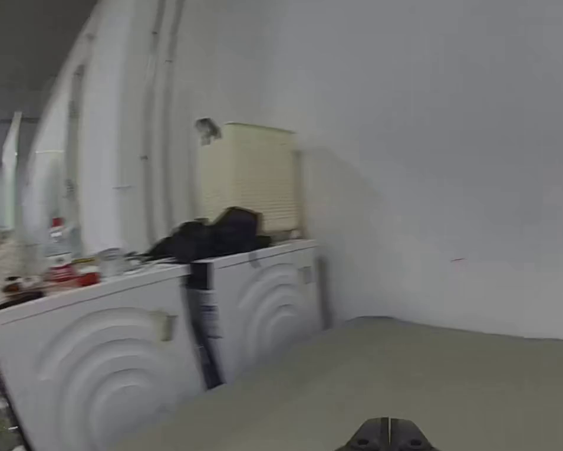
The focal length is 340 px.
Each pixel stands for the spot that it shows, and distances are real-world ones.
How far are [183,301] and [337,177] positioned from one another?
86.4 cm

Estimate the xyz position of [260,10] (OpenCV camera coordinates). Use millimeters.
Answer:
(-214, -1262, 1786)

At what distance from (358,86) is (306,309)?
979 millimetres

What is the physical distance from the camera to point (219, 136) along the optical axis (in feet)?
4.382

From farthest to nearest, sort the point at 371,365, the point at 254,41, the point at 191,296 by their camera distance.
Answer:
1. the point at 254,41
2. the point at 191,296
3. the point at 371,365

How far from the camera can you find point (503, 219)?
99.4 cm

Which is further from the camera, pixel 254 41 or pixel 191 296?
pixel 254 41

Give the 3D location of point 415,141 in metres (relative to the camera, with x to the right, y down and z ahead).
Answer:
(0.501, -0.342, 1.221)

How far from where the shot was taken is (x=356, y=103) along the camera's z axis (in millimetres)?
1393

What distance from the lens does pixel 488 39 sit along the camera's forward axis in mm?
989

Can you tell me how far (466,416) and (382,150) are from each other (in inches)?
41.86

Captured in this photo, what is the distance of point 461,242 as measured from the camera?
43.56 inches

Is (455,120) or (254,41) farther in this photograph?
(254,41)

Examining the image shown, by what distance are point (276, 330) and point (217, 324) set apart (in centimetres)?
27.3

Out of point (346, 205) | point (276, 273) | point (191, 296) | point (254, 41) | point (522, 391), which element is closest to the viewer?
point (522, 391)

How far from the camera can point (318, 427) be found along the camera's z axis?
612 mm

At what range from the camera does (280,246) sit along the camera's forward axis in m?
1.259

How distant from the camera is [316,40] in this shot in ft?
5.008

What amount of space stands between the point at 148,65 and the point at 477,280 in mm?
2035

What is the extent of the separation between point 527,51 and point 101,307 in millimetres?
1542

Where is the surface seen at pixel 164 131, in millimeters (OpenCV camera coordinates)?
(-694, -542, 1871)

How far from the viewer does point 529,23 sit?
0.873 meters

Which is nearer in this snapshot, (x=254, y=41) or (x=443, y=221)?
(x=443, y=221)
